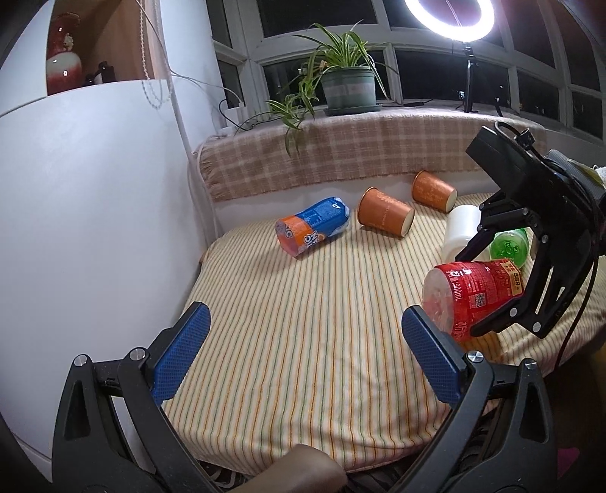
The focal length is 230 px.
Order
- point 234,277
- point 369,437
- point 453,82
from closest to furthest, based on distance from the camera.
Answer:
point 369,437
point 234,277
point 453,82

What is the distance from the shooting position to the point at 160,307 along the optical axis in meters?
0.332

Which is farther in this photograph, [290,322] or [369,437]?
[290,322]

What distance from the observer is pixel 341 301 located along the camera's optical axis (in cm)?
28.7

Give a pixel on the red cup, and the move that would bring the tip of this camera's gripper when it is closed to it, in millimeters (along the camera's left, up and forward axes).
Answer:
[473, 292], offset (-145, -9, 29)

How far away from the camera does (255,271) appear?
37.4 cm

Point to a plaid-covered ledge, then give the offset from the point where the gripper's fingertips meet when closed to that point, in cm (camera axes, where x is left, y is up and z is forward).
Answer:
(360,159), offset (-11.3, 19.9, 31.2)

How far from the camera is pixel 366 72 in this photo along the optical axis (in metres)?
0.419

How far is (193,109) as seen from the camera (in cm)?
45.5

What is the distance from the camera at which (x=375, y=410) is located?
0.544ft

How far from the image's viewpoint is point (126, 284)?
0.268 metres

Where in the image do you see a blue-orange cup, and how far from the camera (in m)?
(312, 225), 0.365 m

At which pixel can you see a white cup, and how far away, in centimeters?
(459, 231), 25.0 centimeters

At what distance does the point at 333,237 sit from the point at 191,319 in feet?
1.128

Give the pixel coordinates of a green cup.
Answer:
(509, 244)

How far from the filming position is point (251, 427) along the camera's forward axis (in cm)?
16.7

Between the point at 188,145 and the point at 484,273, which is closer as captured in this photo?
the point at 484,273

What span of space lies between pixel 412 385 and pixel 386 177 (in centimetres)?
40.0

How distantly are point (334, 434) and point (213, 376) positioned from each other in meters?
0.149

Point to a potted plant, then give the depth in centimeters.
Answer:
[347, 87], 44.2 centimeters

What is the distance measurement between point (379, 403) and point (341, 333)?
95 millimetres

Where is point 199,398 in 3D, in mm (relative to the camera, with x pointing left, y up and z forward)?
(116, -173, 197)

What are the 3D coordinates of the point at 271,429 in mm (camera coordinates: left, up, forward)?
(30, -174, 163)
